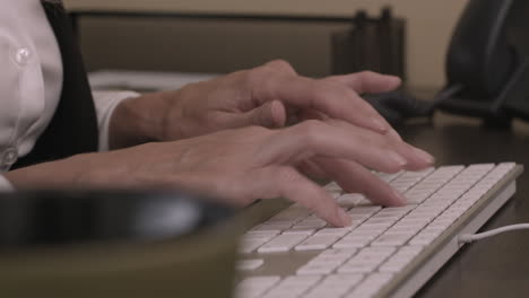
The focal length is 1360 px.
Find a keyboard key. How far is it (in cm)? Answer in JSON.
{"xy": [282, 243], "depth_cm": 69.4}
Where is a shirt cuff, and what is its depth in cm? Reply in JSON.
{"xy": [106, 111], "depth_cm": 102.1}
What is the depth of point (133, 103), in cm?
100.4
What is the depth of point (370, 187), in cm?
76.9
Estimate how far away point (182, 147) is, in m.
0.777
